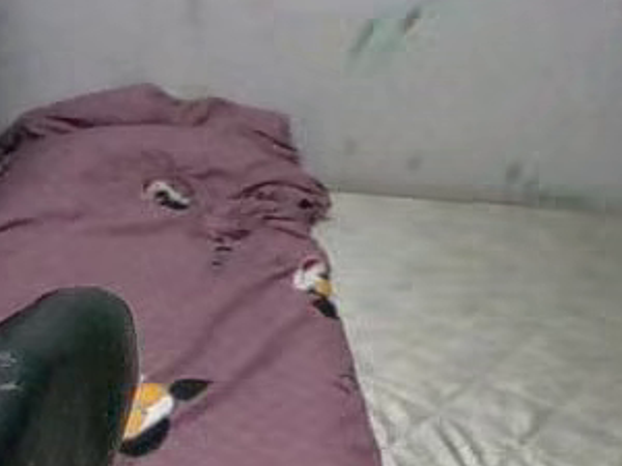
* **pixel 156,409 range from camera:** 76 centimetres
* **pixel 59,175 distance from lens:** 113 centimetres
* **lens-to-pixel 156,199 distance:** 113 centimetres
